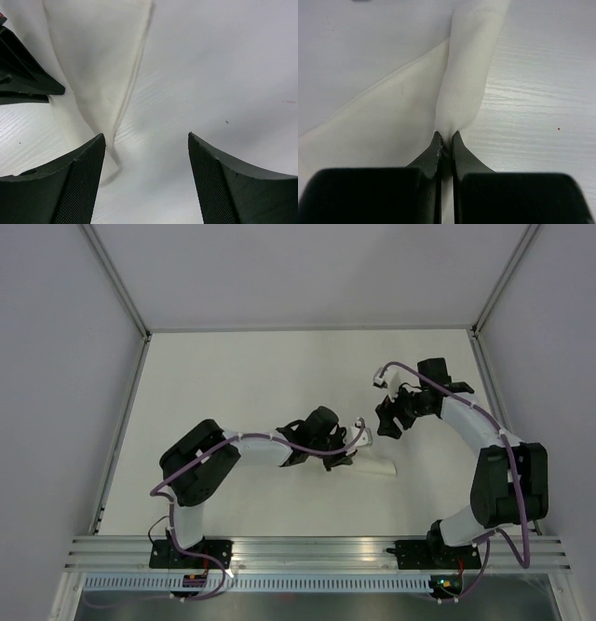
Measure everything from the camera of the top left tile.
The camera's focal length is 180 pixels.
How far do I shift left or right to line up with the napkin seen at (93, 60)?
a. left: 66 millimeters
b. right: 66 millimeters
a. left: 66 millimeters
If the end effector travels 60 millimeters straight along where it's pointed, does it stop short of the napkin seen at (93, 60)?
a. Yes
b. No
a. Yes
